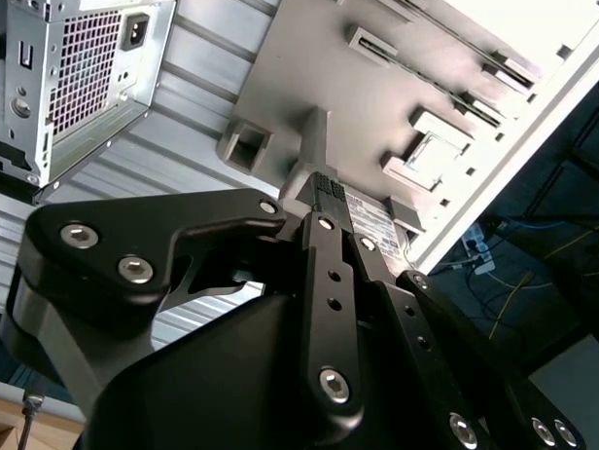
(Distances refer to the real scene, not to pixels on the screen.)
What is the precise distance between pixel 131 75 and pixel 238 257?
0.888ft

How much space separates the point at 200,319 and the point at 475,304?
134.8 cm

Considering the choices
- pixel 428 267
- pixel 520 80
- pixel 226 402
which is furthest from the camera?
pixel 428 267

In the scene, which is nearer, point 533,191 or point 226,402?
point 226,402

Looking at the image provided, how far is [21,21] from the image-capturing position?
0.161m

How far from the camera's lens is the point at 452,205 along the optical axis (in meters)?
0.394

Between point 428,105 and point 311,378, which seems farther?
point 428,105

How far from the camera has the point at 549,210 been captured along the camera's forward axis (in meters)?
1.274

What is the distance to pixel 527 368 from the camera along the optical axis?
1.717 metres

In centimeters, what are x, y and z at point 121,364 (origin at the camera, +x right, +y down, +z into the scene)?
(-3.1, 2.4, 6.6)

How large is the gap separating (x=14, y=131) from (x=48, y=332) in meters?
0.164

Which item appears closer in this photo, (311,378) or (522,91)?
(311,378)

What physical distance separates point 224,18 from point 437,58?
177 mm

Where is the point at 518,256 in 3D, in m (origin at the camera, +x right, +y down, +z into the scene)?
(0.806, 0.116, 1.401)

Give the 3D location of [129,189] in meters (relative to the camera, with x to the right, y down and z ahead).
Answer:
(-0.178, -0.037, 0.403)

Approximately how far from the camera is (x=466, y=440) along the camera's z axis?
0.065 metres

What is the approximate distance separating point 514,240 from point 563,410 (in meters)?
0.802

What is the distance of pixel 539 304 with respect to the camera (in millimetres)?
1527

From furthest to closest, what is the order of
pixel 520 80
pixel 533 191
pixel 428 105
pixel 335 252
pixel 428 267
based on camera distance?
pixel 533 191
pixel 428 267
pixel 428 105
pixel 520 80
pixel 335 252

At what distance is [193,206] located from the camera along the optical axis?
0.096 m

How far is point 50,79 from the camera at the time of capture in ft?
0.586

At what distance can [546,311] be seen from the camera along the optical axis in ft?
5.076

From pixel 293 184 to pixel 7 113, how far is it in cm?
14.7
